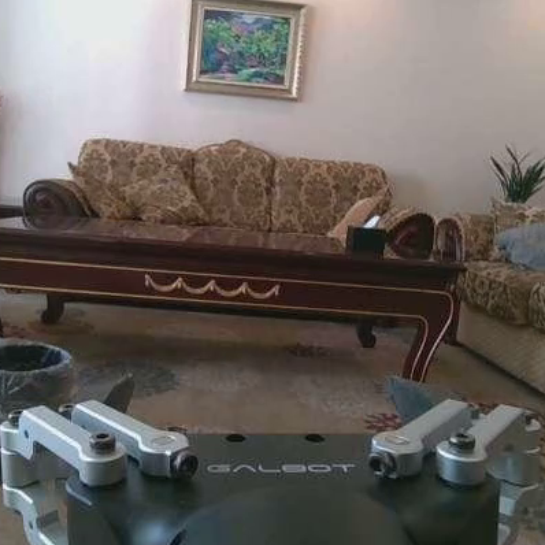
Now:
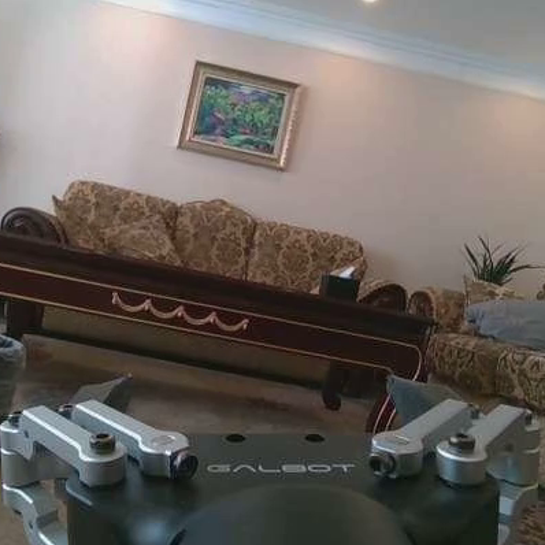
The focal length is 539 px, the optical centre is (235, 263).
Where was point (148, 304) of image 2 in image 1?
[180, 282]
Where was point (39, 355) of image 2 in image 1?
[81, 327]
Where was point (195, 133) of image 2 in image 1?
[201, 72]
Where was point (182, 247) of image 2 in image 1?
[203, 195]
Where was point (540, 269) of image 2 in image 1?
out of view
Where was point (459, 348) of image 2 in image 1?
[490, 279]
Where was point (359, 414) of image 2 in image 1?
[395, 346]
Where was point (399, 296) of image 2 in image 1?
[426, 224]
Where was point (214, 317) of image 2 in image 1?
[245, 287]
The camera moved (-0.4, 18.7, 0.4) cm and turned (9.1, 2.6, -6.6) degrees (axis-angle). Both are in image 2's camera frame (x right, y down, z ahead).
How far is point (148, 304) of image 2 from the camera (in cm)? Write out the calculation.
Match in image 1: (180, 282)
Lens distortion: small
Without the rotation = (180, 282) rotated by (-9.1, -2.6, 6.6) degrees = (147, 361)
Shift in y = 361 - 304 = 57 px
Pixels from centre = 361 - 263 = 98 px
Depth = (focal length · move down - pixels from centre · move ahead) / shift = (539 · 18.7 - 98 · 0.4) / 57 = (10079.3 - 39.2) / 57 = 10040.1 / 57 = 176.1 cm
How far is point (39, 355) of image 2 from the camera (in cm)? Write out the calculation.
Match in image 1: (81, 327)
Lens distortion: small
Without the rotation = (81, 327) rotated by (-9.1, -2.6, 6.6) degrees = (37, 397)
Shift in y = 397 - 355 = 42 px
Pixels from centre = 397 - 263 = 134 px
Depth = (focal length · move down - pixels from centre · move ahead) / shift = (539 · 18.7 - 134 · 0.4) / 42 = (10079.3 - 53.6) / 42 = 10025.7 / 42 = 238.7 cm
